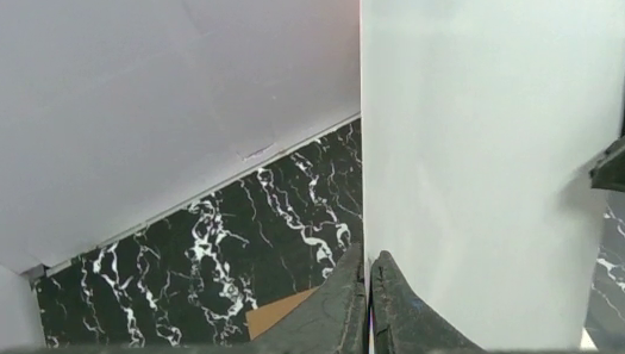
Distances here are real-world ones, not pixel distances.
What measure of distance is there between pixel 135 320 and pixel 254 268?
0.580 ft

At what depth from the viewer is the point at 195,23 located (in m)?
0.68

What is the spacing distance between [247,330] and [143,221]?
10.62 inches

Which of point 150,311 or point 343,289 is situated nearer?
point 343,289

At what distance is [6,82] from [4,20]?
76 mm

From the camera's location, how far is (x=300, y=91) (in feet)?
2.68

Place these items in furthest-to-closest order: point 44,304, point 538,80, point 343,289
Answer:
point 44,304
point 538,80
point 343,289

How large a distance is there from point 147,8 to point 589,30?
529 millimetres

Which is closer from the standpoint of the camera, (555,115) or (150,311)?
(555,115)

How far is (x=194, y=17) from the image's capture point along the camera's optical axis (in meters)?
0.68

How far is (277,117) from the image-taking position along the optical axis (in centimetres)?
83.2

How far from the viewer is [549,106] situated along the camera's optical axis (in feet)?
0.87

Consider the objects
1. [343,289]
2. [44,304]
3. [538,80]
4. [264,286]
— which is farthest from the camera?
[44,304]

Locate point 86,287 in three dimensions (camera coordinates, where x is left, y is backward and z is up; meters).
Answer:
(0.329, -0.795, -0.164)

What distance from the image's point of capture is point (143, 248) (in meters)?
0.81

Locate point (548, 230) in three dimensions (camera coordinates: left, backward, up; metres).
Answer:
(-0.142, -0.294, -0.032)

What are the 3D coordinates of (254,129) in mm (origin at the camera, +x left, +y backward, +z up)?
(88, -830, 74)

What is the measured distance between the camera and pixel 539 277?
30.2 centimetres

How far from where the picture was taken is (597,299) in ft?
1.97

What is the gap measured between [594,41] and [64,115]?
0.63 m

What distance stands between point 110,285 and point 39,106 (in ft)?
0.89

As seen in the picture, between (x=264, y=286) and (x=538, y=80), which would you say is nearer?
(x=538, y=80)

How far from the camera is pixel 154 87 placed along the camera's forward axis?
2.358 feet
